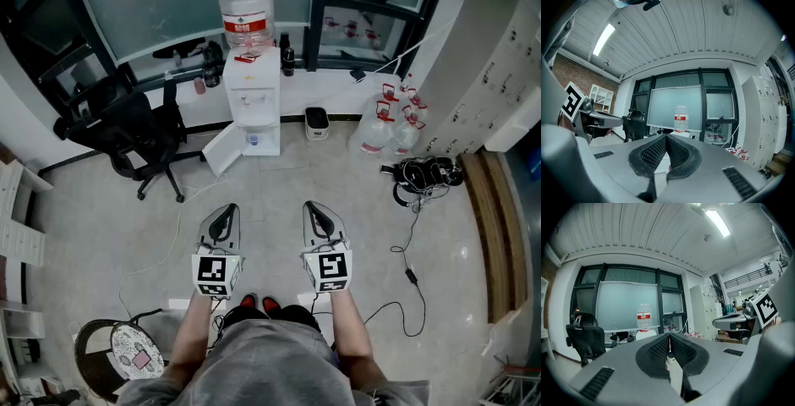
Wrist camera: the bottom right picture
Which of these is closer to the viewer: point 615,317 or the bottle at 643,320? bottle at 643,320
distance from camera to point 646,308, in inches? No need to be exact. 33
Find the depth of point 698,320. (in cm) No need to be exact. 148
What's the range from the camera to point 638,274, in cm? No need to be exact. 149
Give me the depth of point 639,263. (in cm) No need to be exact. 137
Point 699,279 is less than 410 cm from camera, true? yes
